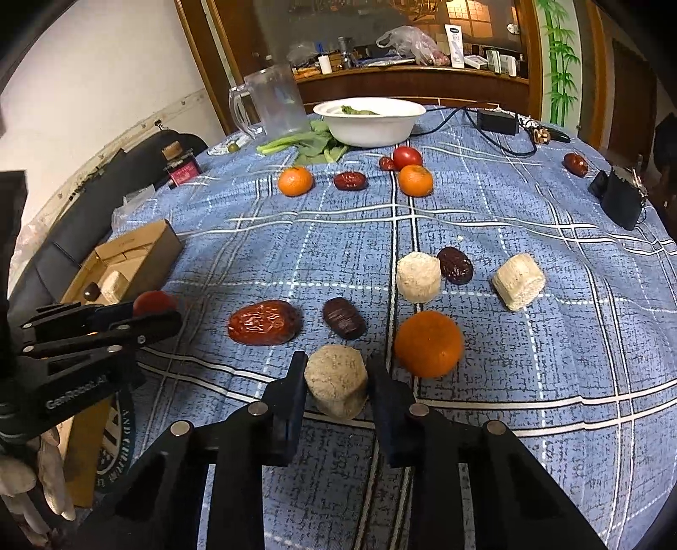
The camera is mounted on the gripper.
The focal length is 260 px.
### If the tomato at pixel x=155, y=301 gets picked up only if it is not closer to the camera than the plastic jug, does the tomato at pixel x=155, y=301 get picked up?
no

### Suppose something hits the tomato at pixel x=155, y=301 on the side next to the dark date at pixel x=344, y=318. Does the tomato at pixel x=155, y=301 move left or right in the image?
left

### If someone accidentally deleted half the image and the tomato at pixel x=155, y=301 vanished, which half went, left or right?
left

